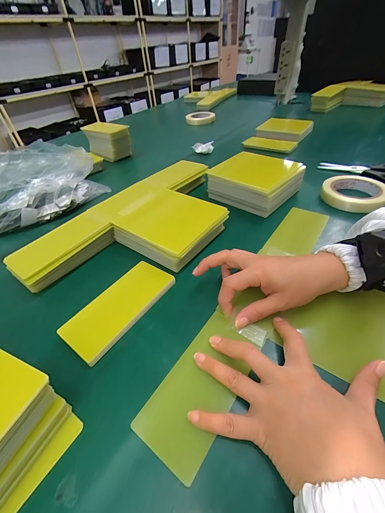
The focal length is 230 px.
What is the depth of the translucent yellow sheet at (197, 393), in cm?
22.9
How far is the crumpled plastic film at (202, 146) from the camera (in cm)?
69.2
